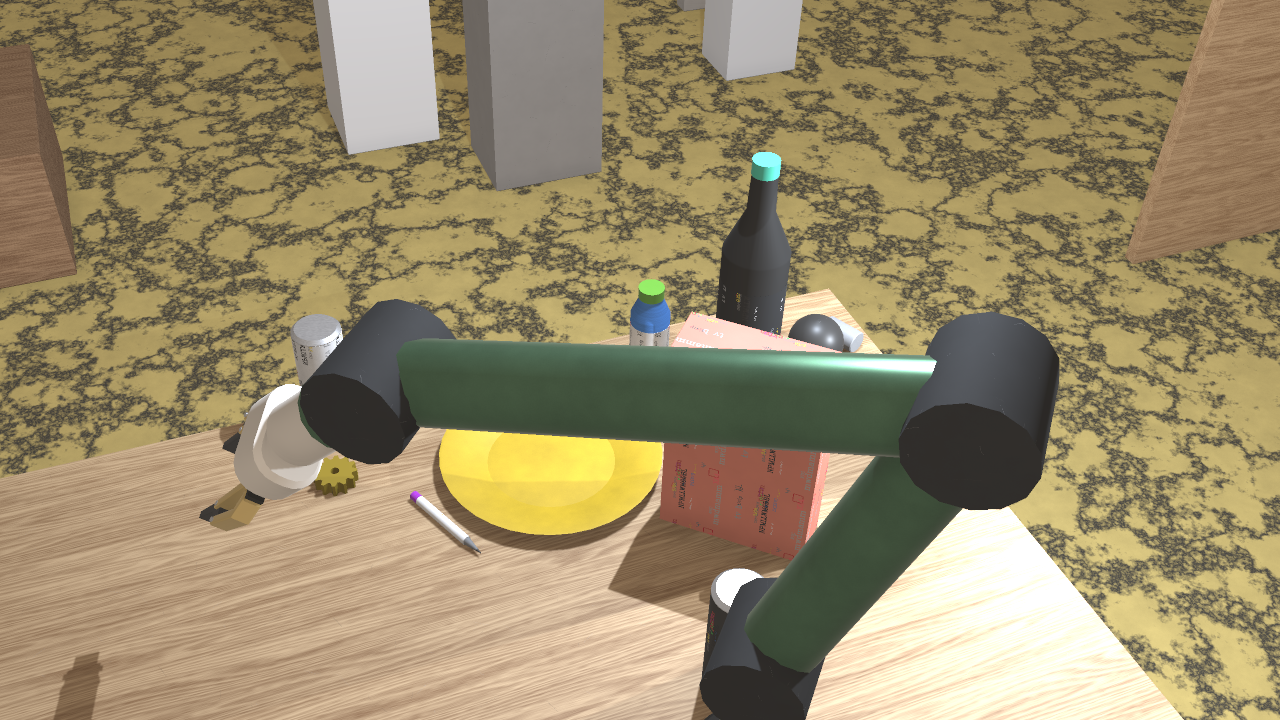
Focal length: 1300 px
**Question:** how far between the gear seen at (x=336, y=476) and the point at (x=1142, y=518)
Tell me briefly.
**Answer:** Approximately 1.7 m.

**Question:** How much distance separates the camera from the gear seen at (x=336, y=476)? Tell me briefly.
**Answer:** 1.4 m from the camera.

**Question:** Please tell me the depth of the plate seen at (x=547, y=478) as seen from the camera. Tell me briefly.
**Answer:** About 1.4 m.

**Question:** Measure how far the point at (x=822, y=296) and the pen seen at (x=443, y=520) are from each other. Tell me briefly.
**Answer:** About 0.6 m.

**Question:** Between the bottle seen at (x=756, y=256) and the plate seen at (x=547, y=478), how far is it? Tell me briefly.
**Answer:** I'd say 0.3 m.

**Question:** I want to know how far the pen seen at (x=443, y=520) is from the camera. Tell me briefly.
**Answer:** Somewhere near 1.3 m.

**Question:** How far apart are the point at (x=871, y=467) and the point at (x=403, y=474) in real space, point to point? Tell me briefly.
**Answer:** roughly 0.7 m

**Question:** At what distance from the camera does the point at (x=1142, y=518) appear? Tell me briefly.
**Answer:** Looks like 2.4 m.

